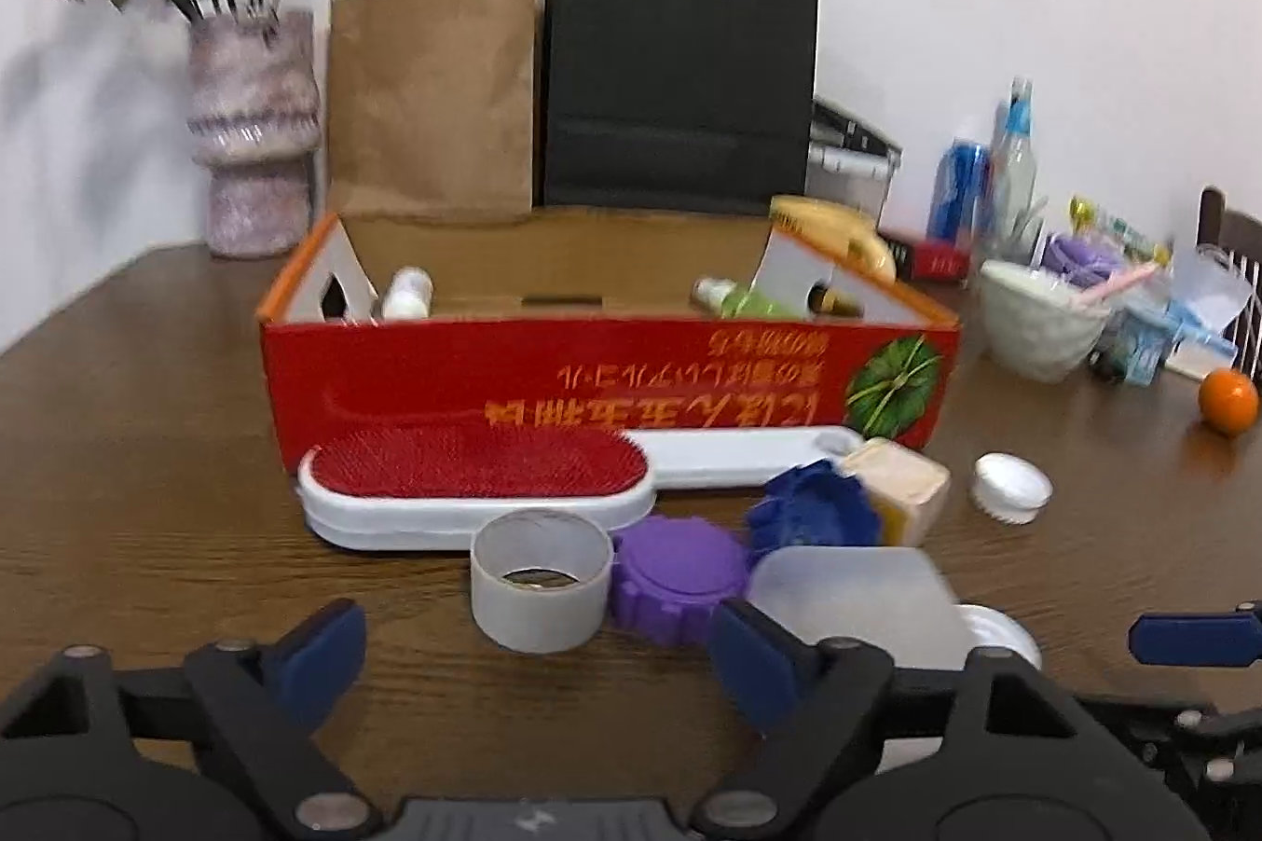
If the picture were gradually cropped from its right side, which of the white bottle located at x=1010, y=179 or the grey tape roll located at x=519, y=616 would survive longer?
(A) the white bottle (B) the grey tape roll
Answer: (B) the grey tape roll
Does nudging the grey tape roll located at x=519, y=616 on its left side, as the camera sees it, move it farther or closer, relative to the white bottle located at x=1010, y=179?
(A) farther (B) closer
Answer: (B) closer
